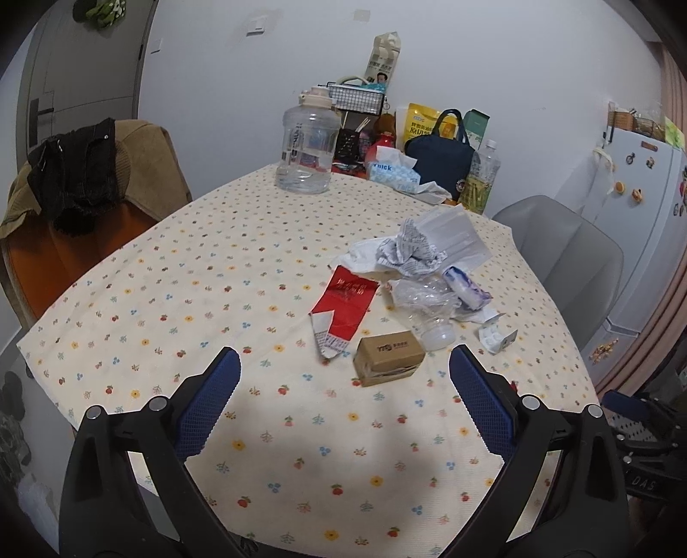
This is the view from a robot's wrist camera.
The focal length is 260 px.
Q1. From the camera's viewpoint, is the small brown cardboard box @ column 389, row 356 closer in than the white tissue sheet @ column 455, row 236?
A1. Yes.

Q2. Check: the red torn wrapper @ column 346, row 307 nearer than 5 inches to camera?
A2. No.

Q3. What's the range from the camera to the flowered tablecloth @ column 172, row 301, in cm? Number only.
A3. 21.5

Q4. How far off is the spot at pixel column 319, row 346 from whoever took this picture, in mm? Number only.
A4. 212

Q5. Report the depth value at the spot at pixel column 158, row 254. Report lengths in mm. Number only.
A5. 266

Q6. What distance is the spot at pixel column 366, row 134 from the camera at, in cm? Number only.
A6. 90.1

